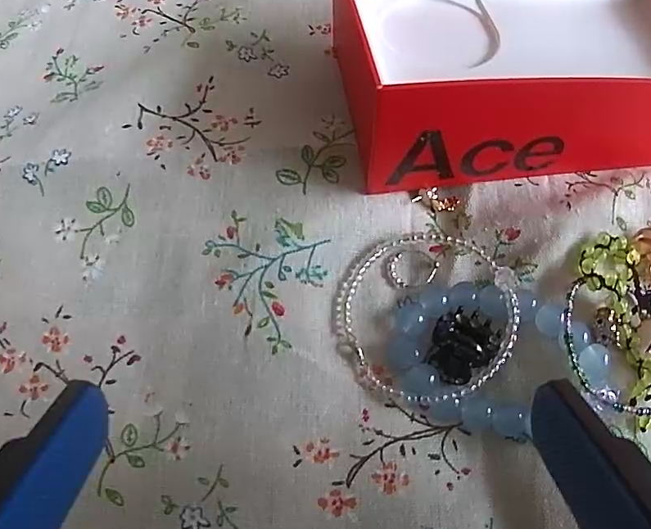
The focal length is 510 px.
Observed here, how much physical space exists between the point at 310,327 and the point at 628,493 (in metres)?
0.121

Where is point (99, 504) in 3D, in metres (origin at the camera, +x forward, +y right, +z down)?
(0.138, -0.072, 0.078)

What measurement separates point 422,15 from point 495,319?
0.126m

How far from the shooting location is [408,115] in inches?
6.05

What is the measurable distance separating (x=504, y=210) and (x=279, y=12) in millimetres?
150

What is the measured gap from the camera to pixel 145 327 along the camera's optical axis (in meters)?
0.170

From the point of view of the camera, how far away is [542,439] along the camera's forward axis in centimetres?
10.2

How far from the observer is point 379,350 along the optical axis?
0.557 ft

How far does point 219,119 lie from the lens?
0.207 m

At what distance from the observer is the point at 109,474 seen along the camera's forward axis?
0.468 ft

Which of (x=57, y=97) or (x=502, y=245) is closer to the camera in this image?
(x=502, y=245)

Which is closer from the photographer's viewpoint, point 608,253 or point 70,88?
point 608,253

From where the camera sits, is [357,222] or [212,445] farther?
[357,222]

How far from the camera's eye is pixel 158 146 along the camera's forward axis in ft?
0.641

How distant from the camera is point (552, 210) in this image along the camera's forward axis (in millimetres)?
183

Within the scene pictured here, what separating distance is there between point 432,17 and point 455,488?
180mm

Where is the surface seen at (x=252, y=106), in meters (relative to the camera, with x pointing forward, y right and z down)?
(0.213, -0.032, -0.069)

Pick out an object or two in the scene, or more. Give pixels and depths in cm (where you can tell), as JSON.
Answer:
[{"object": "blue bead bracelet", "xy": [421, 381]}, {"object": "bedspread", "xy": [191, 73], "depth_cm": 21.4}, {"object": "open red box", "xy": [534, 137], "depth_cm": 17.1}, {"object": "jewelry", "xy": [501, 334], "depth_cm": 16.8}]
